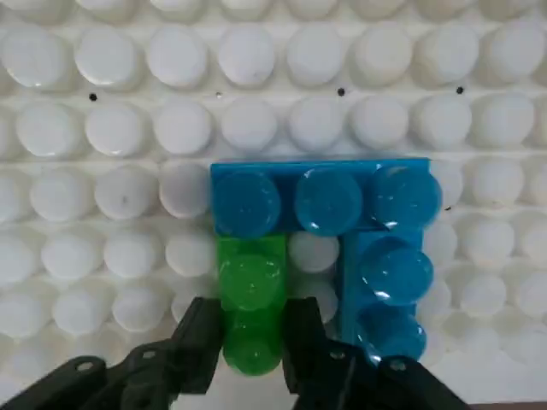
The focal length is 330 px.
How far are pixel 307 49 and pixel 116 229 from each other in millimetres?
129

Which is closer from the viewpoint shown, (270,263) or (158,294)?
(270,263)

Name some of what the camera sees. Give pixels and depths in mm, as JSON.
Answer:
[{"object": "white baseplate", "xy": [255, 110], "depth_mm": 155}, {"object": "green block", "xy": [250, 314], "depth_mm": 130}]

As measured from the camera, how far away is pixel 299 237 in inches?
6.67

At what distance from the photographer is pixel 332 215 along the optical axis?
0.13 m

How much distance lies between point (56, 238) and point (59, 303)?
0.04 m

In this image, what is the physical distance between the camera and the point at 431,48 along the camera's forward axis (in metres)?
0.15

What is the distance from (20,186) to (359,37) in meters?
0.18

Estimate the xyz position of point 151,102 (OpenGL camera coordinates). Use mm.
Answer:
(-61, 52, -161)

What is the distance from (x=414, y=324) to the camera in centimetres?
14.2

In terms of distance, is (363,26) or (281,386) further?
(281,386)

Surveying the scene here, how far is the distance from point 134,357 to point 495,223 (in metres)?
0.18

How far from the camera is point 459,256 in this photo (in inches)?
7.12

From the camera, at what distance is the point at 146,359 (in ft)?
0.33

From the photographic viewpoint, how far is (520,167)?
6.58 inches

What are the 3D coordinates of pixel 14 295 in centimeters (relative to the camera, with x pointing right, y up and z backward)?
(-13.8, -4.6, -17.3)

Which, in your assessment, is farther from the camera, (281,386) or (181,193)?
(281,386)

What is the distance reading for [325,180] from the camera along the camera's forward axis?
12.5cm
